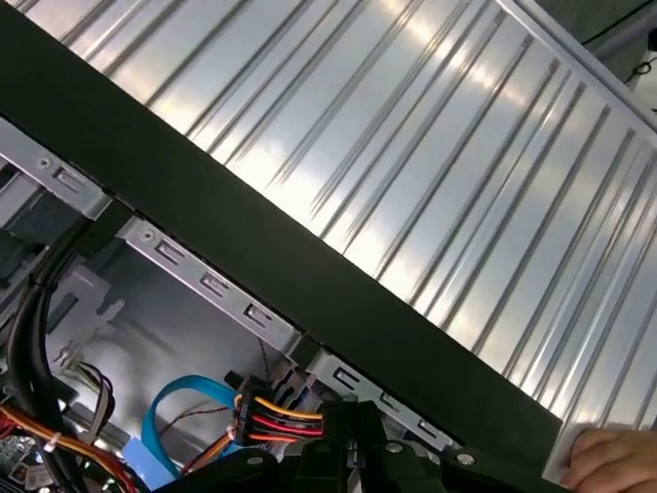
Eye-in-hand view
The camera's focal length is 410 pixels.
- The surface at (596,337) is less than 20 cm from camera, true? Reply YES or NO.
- NO.
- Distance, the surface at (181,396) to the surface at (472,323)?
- 27 cm.
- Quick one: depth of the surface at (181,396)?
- 32 cm.
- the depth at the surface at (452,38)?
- 41 cm.
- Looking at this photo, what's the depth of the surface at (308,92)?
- 37 cm.
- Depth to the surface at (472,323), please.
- 39 cm.
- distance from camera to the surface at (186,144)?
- 17 cm.
